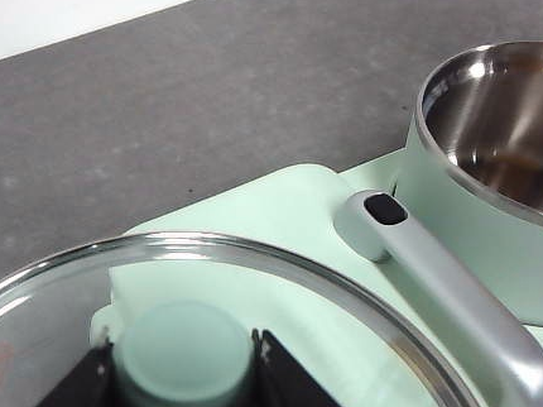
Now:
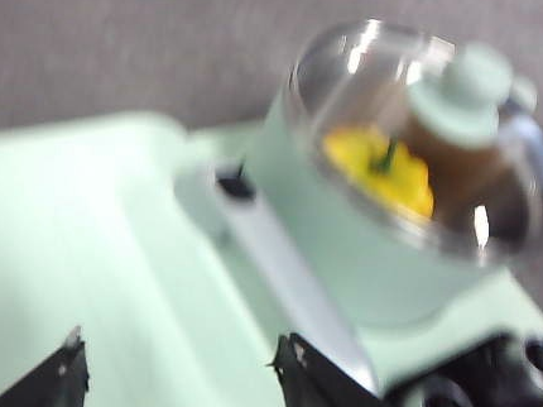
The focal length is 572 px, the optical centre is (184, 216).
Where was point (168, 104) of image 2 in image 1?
[318, 146]
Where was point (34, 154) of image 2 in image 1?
[216, 215]
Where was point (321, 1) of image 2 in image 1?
[453, 12]
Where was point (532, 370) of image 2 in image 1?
out of view
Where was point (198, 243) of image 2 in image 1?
[363, 263]
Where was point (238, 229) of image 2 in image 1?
[392, 246]
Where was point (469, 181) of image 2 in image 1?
out of view
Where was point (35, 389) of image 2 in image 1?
on the gripper
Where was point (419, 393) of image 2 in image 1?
out of view
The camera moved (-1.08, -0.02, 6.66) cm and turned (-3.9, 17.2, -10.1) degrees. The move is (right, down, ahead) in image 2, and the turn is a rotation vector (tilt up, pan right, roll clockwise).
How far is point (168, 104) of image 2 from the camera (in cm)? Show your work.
Match in image 1: (318, 146)
Lens distortion: small
Without the rotation = (318, 146) rotated by (3.9, -17.2, 10.1) degrees = (158, 118)
Shift in y = 118 - 104 = 14 px
Pixels from centre = 118 - 216 = -98 px
Depth = (focal length × move down - pixels from centre × move ahead) / shift = (572 × (-0.02) - (-98) × 6.66) / 14 = (-11.44 - (-652.68)) / 14 = 641.24 / 14 = 45.8 cm
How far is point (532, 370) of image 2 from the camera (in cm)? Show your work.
Match in image 1: out of view, so can't triangulate
Estimated depth ≈ 30.9 cm
